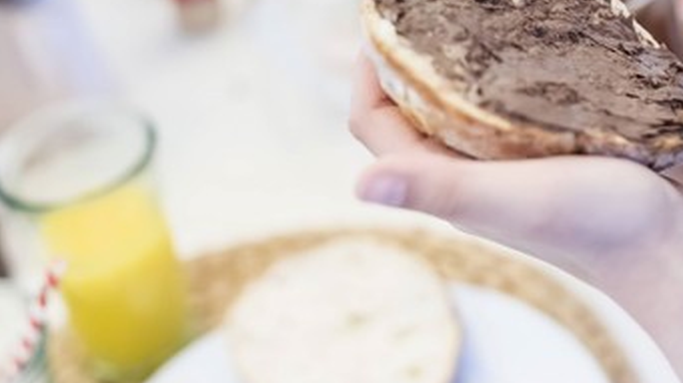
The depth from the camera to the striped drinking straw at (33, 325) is 76.8 cm.
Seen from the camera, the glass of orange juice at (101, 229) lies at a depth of 83.6 cm.
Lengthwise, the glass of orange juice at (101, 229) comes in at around 12.4 cm.
